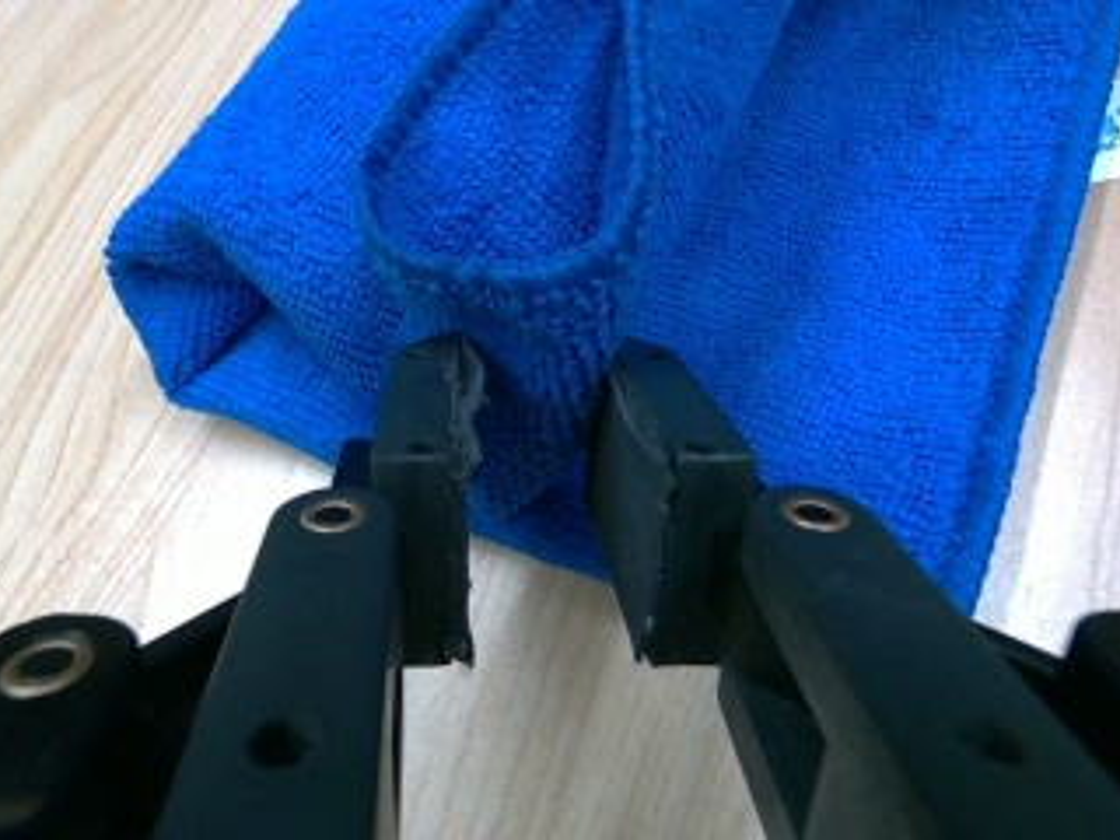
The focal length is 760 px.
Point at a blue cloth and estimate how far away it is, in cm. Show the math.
Pixel: (761, 183)
Edges: (123, 218), (1050, 304)
Apparent span = sqrt((1050 - 123)^2 + (304 - 218)^2) = 931 px
Actual span: about 15.4 cm
Distance from the camera = focal length * actual span / apparent span = 760 * 15.4 / 931 = 12.6 cm
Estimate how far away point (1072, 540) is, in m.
0.112
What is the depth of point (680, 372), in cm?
9.2
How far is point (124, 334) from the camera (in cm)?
16.5
